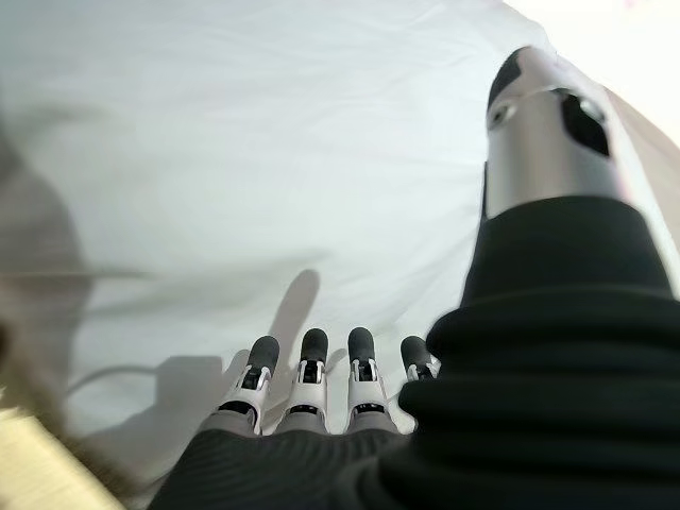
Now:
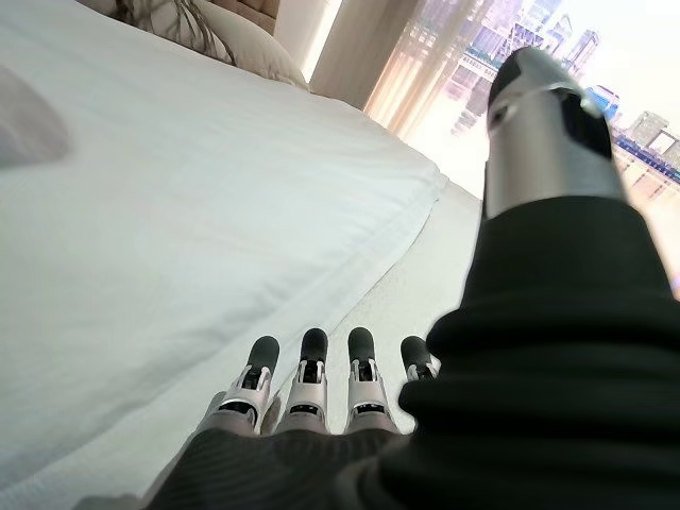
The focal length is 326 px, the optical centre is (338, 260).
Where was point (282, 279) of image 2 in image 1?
[423, 167]
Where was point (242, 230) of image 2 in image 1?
[373, 111]
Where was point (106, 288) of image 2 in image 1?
[270, 170]
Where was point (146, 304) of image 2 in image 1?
[308, 187]
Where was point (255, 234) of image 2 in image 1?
[386, 116]
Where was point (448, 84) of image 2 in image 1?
out of view
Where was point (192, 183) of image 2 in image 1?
[313, 57]
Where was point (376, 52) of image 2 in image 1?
out of view
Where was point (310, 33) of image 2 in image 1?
out of view
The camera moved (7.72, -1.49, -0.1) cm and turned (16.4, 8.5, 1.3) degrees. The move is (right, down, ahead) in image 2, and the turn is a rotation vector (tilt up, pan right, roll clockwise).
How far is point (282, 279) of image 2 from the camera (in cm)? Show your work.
Match in image 1: (423, 167)
Lens distortion: small
Without the rotation = (423, 167) rotated by (-16.4, -8.5, -1.3) degrees = (369, 263)
Shift in x = 369 − 282 = 87 px
Pixels from centre = 369 − 338 = 31 px
Depth = (focal length × move right − pixels from centre × move ahead) / shift = (326 × 7.72 − 31 × (-0.1)) / 87 = (2516.72 − (-3.1)) / 87 = 2519.82 / 87 = 29.0 cm
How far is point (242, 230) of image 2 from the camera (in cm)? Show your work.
Match in image 1: (373, 111)
Lens distortion: small
Without the rotation = (373, 111) rotated by (-16.4, -8.5, -1.3) degrees = (321, 214)
Shift in x = 321 − 242 = 79 px
Pixels from centre = 321 − 338 = -17 px
Depth = (focal length × move right − pixels from centre × move ahead) / shift = (326 × 7.72 − (-17) × (-0.1)) / 79 = (2516.72 − 1.7) / 79 = 2515.02 / 79 = 31.8 cm
